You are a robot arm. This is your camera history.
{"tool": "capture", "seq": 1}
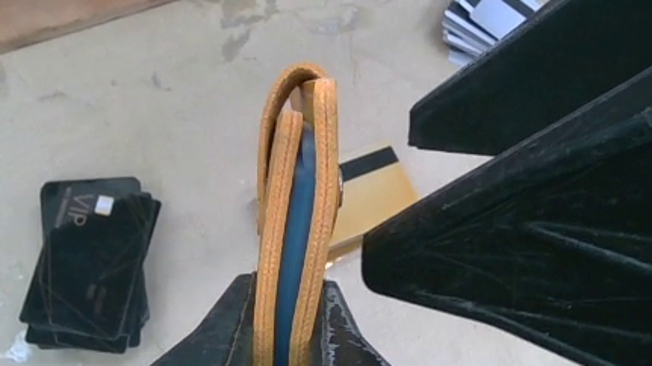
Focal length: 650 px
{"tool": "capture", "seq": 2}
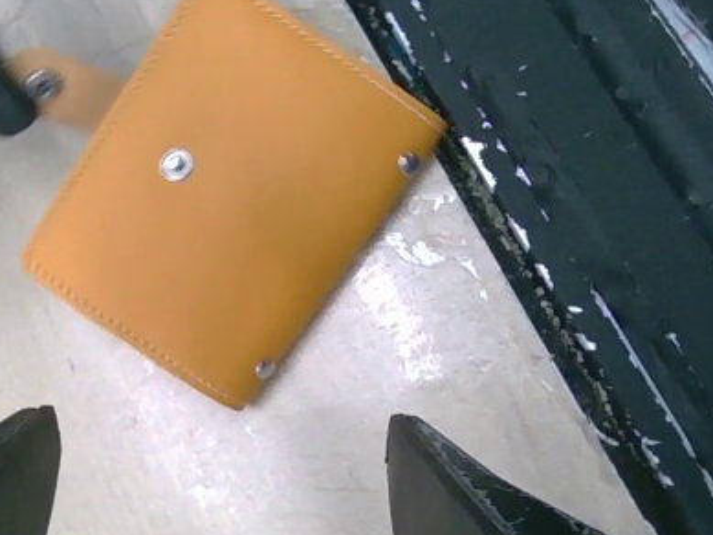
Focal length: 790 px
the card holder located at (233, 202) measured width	8.4 cm
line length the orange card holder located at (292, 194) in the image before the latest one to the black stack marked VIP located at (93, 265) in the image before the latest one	29.2 cm
